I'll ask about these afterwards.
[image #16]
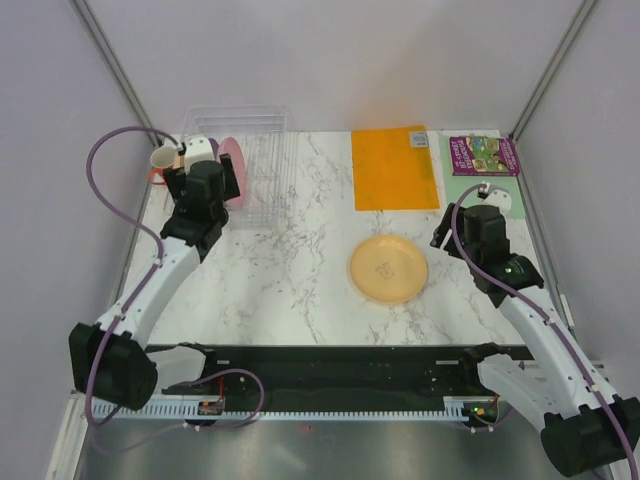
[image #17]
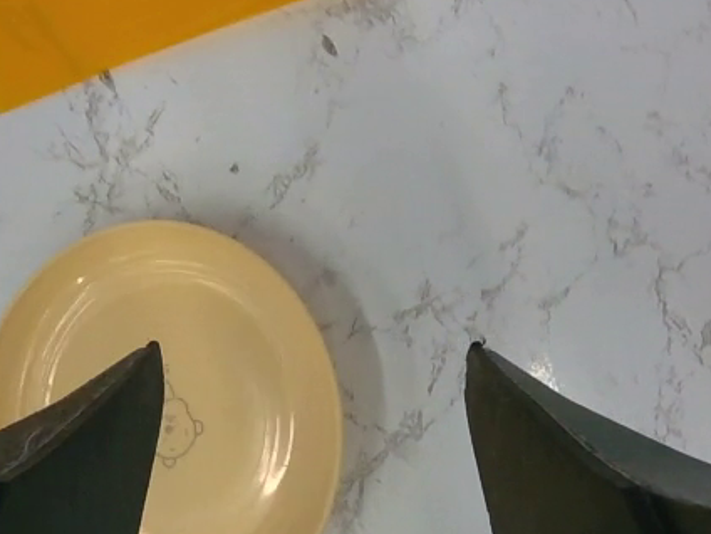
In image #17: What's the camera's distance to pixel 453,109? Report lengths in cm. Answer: 32.7
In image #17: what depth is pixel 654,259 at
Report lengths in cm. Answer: 30.4
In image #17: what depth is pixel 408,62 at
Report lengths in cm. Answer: 33.3
